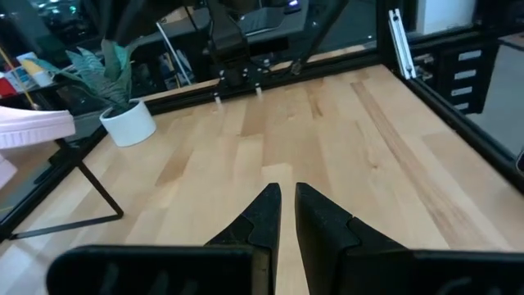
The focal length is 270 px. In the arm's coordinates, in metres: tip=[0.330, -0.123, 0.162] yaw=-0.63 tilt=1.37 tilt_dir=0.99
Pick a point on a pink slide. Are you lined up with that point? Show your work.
Pink slide: pixel (29, 127)
Spot straight below the gripper: below the picture
Error right in the picture ≈ -0.226 m
Error up in the picture ≈ 0.128 m
Picture right, in the arm's axes = (cos(yaw), sin(yaw)) = (cos(-0.63), sin(-0.63)) = (0.808, -0.589)
Picture up, in the arm's axes = (-sin(yaw), cos(yaw)) = (0.589, 0.808)
Move = error right × picture right + error up × picture up = -0.226 × (0.808, -0.589) + 0.128 × (0.589, 0.808) = (-0.107, 0.237) m
Goal = tip + move = (0.330, -0.123) + (-0.107, 0.237) = (0.223, 0.114) m
Length of the move = √((-0.107)² + 0.237²) = 0.260 m
Lined up (within 0.02 m)? 0.260 ≥ 0.02, so no
